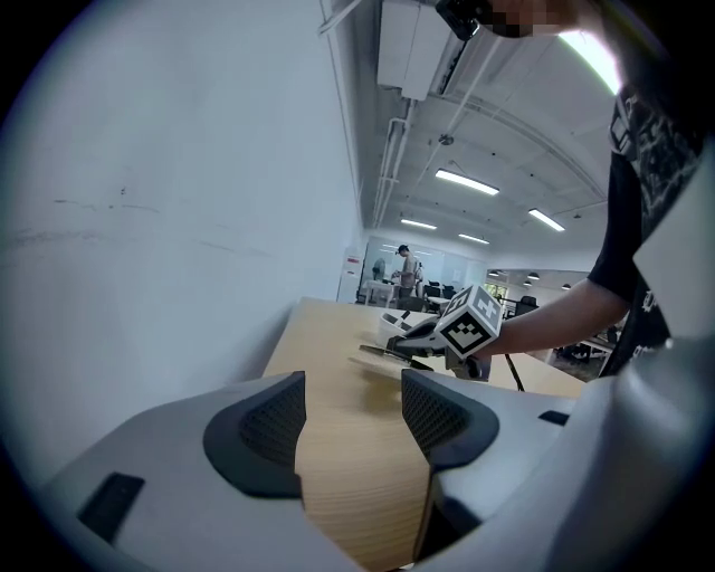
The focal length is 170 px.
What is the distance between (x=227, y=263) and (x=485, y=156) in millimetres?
4334

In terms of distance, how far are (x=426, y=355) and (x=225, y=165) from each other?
0.62m

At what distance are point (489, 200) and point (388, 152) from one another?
3.45m

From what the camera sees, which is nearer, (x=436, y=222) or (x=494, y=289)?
(x=494, y=289)

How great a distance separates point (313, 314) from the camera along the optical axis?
0.70 meters

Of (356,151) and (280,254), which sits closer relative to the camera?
(280,254)

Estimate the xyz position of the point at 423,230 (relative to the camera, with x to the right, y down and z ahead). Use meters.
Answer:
(2.089, -1.789, 4.893)

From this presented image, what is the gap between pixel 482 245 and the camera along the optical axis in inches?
180.49

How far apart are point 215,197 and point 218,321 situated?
1.071ft

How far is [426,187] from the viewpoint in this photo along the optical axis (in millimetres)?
4025

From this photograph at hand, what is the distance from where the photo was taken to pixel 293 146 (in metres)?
0.56

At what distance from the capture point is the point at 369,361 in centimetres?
40.6

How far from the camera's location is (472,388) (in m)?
0.06

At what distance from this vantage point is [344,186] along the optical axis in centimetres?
174.3

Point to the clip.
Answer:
(381, 352)

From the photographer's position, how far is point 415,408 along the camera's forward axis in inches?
3.03

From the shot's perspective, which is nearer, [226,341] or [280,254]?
[226,341]

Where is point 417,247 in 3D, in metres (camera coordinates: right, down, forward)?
(1.830, -1.232, 4.864)
